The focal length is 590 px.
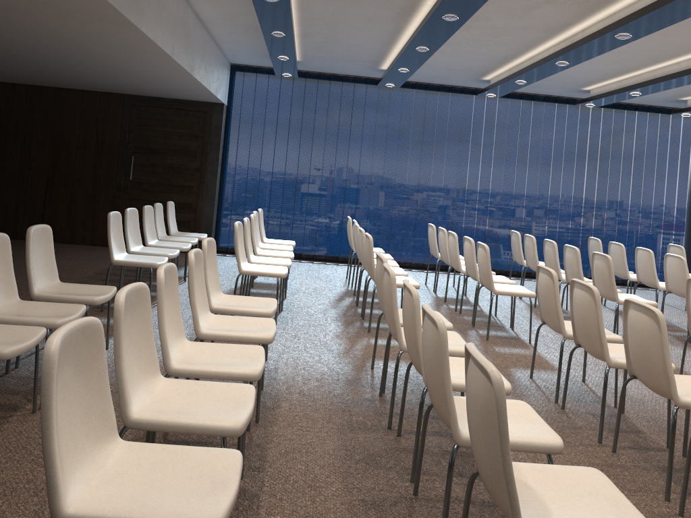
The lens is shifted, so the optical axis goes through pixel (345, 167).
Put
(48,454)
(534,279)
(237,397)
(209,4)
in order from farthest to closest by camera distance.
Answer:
(534,279)
(209,4)
(237,397)
(48,454)

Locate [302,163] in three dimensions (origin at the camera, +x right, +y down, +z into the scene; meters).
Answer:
(-0.71, -0.07, 9.85)

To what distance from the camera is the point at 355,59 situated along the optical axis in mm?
8543

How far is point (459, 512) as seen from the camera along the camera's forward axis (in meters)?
2.56

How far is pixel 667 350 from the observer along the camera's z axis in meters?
2.90

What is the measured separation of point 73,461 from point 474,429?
3.87 ft

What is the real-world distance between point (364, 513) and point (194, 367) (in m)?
0.97

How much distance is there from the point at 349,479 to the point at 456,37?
519 centimetres

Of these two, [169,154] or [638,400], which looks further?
[169,154]

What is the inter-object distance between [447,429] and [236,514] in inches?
58.2

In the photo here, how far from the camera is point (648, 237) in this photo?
10.2 metres

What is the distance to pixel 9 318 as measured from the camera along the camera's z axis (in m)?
3.26

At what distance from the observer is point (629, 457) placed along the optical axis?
328 cm

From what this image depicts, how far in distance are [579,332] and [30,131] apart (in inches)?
343

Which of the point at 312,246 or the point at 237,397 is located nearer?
the point at 237,397

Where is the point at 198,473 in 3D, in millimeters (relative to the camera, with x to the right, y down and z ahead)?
(-449, 937, 1809)

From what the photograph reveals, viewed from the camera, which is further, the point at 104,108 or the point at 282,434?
the point at 104,108

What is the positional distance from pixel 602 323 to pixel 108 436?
9.15 ft

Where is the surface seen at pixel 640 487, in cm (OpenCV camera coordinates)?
(147, 159, 294)

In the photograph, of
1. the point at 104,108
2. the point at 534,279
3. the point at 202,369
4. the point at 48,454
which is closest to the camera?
the point at 48,454

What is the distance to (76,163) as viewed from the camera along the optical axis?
939cm

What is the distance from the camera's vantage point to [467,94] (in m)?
10.0

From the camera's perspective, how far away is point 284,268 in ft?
19.2
